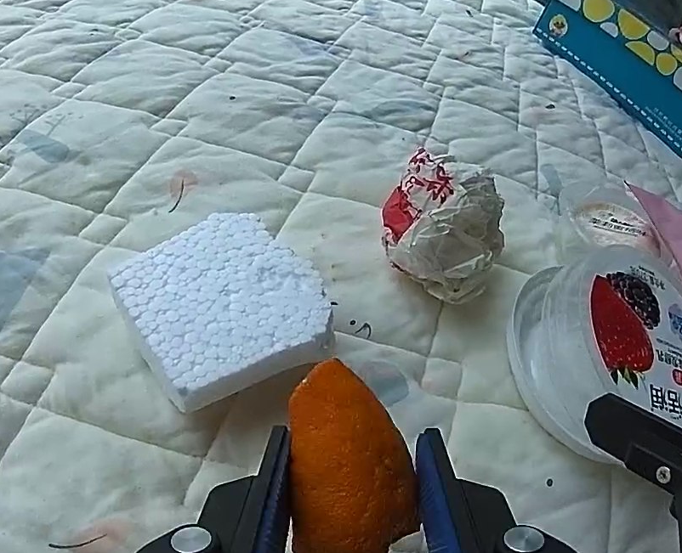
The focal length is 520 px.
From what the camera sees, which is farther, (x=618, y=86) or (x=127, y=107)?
(x=618, y=86)

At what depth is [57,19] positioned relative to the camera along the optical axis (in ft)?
1.02

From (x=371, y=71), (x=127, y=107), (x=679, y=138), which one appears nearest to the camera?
(x=127, y=107)

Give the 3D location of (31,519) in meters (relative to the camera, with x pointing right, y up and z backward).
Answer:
(-0.095, -0.072, -0.127)

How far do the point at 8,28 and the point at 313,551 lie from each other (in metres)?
0.39

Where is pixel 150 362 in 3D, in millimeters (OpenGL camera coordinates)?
(-60, -26, -155)

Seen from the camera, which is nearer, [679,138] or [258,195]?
[258,195]

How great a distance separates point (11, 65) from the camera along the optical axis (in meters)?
0.27

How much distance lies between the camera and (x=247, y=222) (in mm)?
190

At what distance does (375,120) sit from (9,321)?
230 millimetres

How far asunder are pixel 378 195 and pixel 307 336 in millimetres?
118

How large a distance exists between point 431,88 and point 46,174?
0.26 m

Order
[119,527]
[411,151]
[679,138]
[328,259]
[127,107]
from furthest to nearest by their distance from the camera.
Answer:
1. [679,138]
2. [411,151]
3. [127,107]
4. [328,259]
5. [119,527]

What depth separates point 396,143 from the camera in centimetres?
29.7

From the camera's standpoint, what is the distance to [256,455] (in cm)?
16.2

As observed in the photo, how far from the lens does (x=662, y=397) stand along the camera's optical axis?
0.16 metres

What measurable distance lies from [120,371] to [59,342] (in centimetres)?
2.6

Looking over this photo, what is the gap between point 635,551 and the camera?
0.17m

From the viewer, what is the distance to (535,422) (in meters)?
0.20

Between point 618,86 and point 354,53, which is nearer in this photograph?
point 354,53

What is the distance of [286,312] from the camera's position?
0.548 feet

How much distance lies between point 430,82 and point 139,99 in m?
0.21

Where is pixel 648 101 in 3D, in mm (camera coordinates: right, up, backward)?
(298, 177, -428)
